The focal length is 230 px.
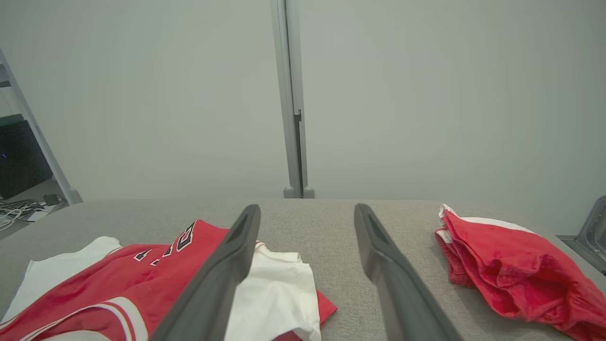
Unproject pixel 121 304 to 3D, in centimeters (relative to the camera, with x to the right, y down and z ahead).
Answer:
(-18.6, 12.1, 23.7)

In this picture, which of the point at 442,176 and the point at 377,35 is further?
the point at 442,176

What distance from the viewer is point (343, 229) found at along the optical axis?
15.10 inches

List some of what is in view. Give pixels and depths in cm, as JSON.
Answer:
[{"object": "garment", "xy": [155, 279], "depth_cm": 24.9}, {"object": "red cloth", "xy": [511, 270], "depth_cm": 21.6}]

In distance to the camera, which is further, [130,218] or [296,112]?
[296,112]

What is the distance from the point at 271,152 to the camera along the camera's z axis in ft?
2.614

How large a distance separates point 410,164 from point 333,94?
326 mm

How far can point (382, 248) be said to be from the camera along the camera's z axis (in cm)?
7.9

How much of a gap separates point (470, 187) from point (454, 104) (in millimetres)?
275

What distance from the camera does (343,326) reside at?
237 millimetres

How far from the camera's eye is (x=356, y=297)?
0.266 metres

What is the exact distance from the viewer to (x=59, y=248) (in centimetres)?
38.9

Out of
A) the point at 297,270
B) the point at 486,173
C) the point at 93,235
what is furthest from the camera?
the point at 486,173

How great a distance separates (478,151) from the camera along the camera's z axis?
68.7cm

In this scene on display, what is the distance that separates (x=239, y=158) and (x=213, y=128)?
13.2 cm

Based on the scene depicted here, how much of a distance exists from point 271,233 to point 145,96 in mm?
719

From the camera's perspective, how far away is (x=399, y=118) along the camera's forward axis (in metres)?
0.682

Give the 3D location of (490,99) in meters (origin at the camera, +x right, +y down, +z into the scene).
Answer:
(0.521, -0.244, 0.621)
